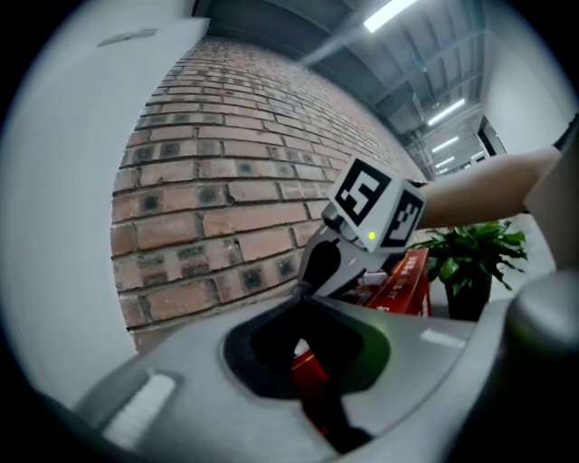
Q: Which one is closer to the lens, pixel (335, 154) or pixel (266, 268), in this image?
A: Pixel (266, 268)
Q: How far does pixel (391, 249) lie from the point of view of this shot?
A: About 0.109 m
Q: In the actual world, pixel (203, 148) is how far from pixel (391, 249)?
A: About 0.385 m
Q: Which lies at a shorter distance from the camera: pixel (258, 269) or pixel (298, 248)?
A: Pixel (258, 269)
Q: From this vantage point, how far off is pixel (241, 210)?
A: About 0.264 m
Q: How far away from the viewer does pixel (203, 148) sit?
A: About 0.249 m
